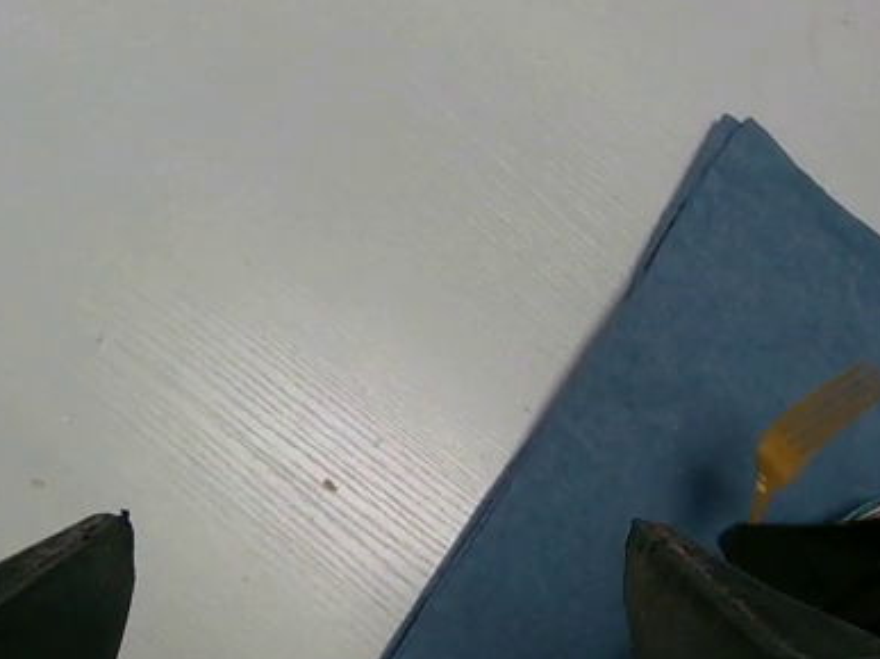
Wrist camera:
What's the left-right separation from the fingertips to the gold fork at 815,419? Reply in plain English. Answer: Estimate: 209 millimetres to the right.
Along the approach vector, what's the offset from the TCP to the gold fork at 815,419? Reply in plain English. Answer: About 209 millimetres, forward only.
